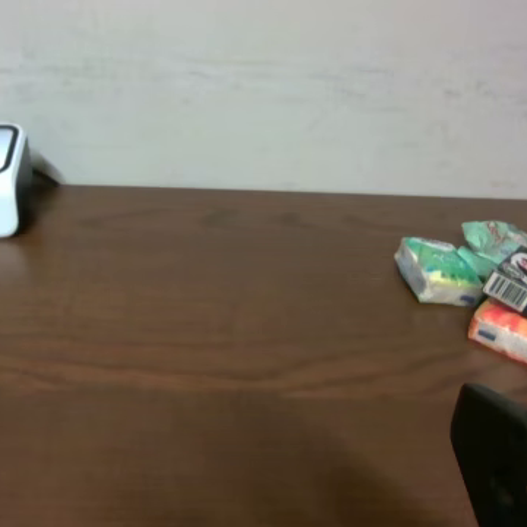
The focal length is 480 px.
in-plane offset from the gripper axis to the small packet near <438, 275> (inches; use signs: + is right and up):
7.9, -4.3
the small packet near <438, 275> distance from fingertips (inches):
14.7
